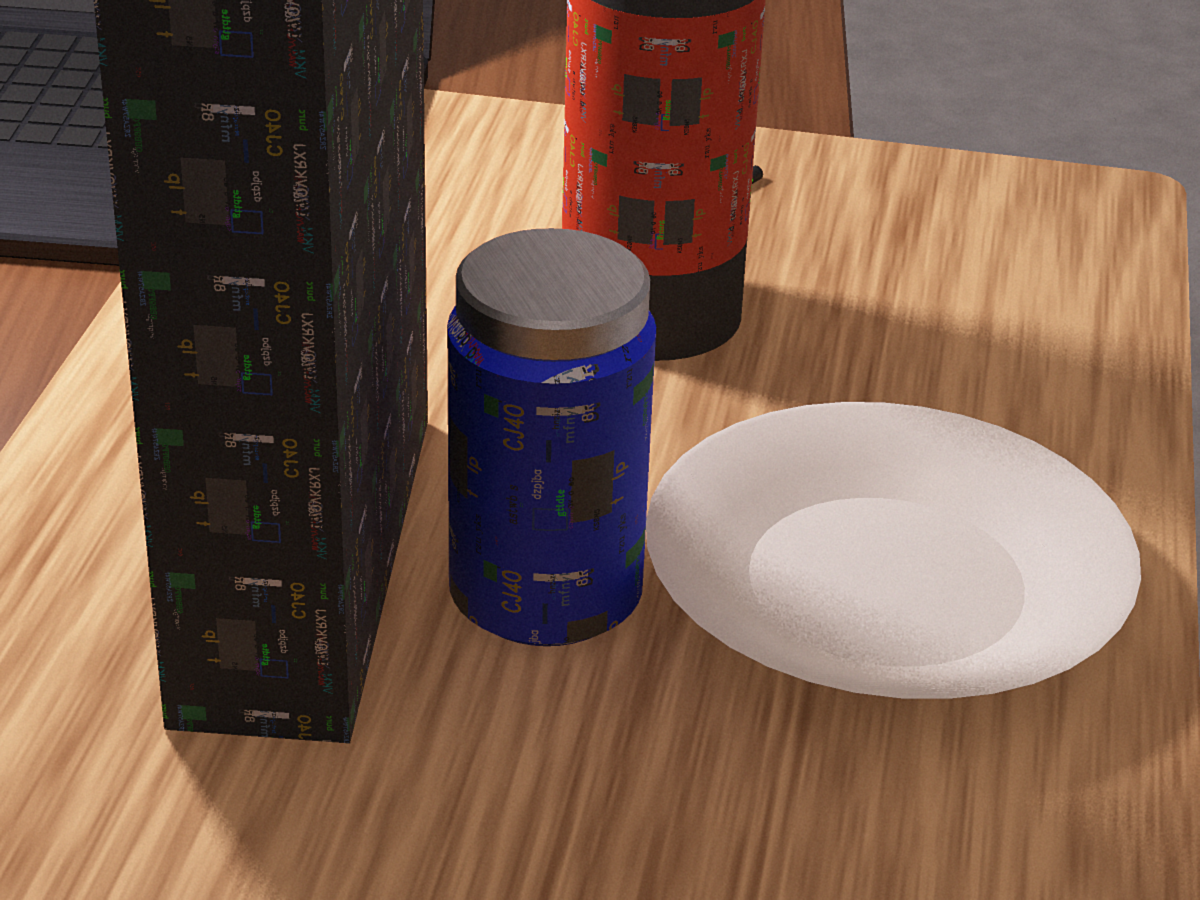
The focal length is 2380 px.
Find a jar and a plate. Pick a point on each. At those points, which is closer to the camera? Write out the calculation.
Jar: pixel (549, 434), depth ≈ 75.7 cm
Plate: pixel (893, 550), depth ≈ 85.9 cm
Depths: 75.7 < 85.9
Closer to the camera: jar
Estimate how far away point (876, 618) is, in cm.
82.6
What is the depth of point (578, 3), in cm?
90.0
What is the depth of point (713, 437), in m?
0.883
